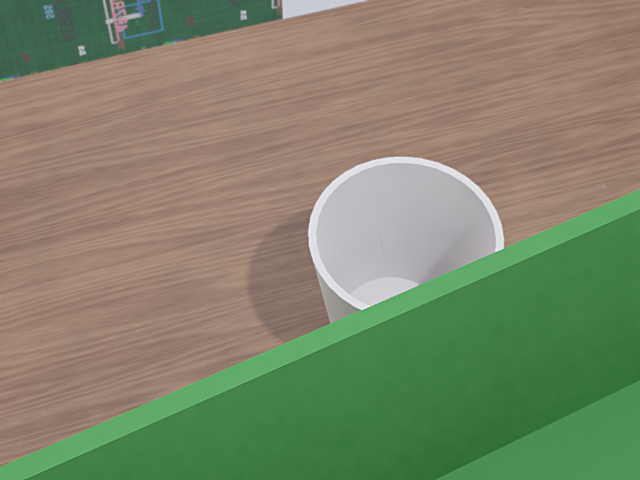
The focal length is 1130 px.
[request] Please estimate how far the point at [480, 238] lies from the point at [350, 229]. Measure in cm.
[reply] 5.7 centimeters
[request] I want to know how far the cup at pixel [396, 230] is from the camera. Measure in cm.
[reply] 49.7 centimeters
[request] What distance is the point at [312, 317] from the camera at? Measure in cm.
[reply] 51.3 centimeters
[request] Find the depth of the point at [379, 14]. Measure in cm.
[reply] 61.5 centimeters
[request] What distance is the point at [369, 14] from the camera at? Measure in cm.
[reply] 61.5 centimeters
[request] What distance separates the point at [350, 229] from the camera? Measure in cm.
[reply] 48.5 centimeters
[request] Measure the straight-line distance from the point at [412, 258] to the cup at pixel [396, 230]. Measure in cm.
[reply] 1.9 centimeters
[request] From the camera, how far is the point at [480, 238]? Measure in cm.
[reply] 46.4 centimeters
